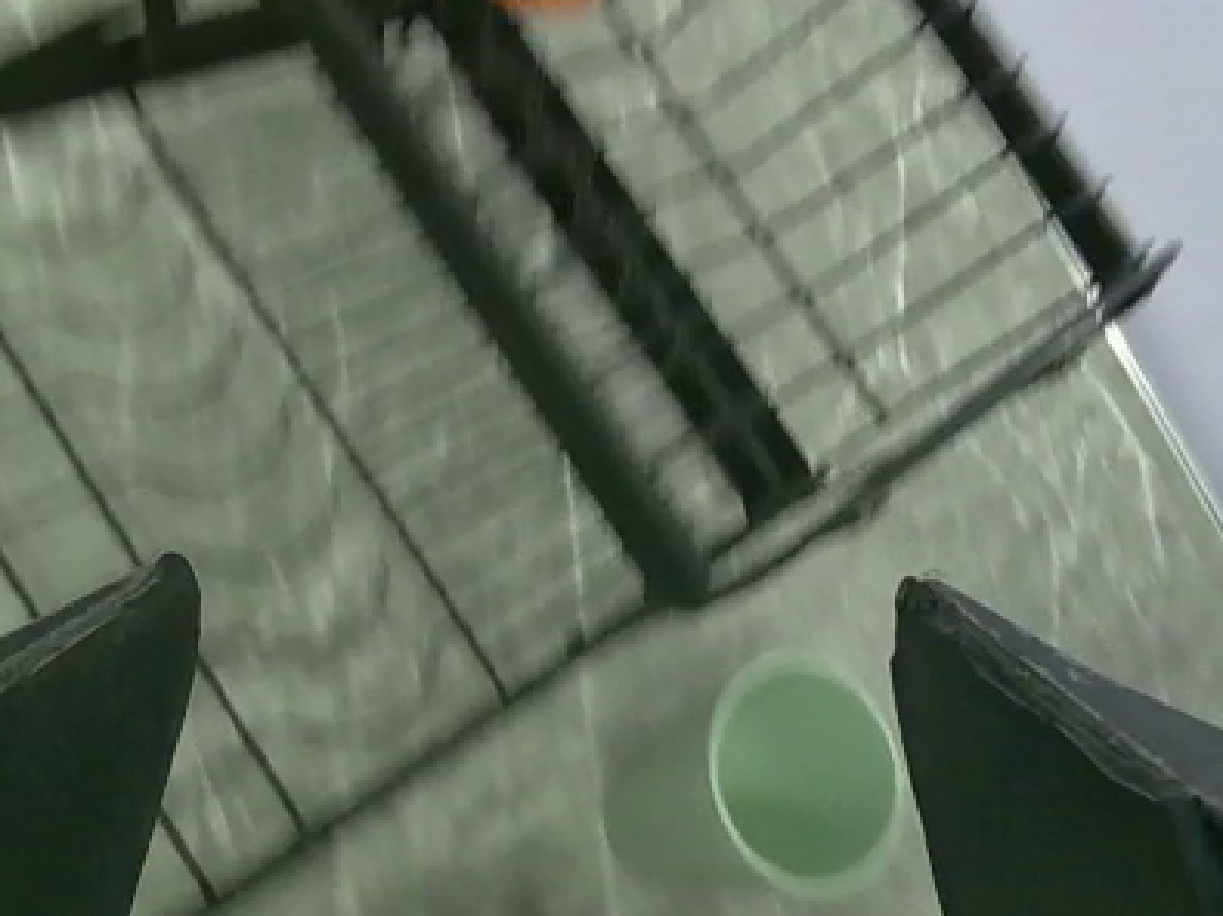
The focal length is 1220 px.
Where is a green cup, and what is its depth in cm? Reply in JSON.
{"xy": [769, 787], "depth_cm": 46.5}
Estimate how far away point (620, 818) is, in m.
0.485
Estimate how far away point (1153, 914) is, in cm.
8.3
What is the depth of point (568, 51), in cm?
63.2
